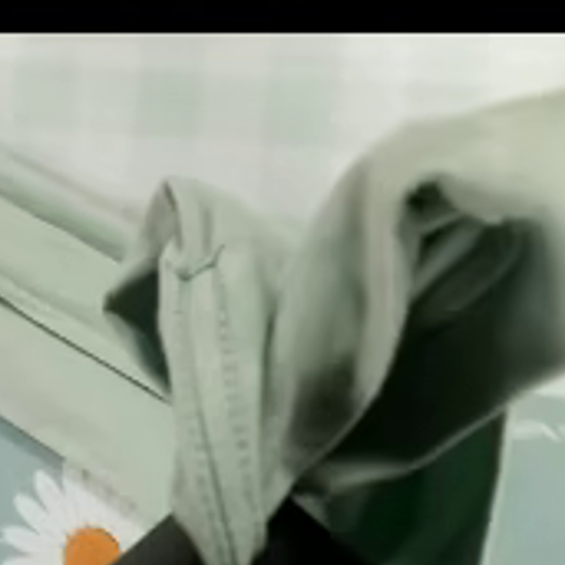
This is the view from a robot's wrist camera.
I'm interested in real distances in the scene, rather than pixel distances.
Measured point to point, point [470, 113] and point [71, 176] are 24.0 centimetres apart.
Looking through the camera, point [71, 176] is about 47.4 centimetres away.
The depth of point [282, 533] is 15.3 centimetres.
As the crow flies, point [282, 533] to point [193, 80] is 36.5 centimetres.
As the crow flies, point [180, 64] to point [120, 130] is 5.4 centimetres.
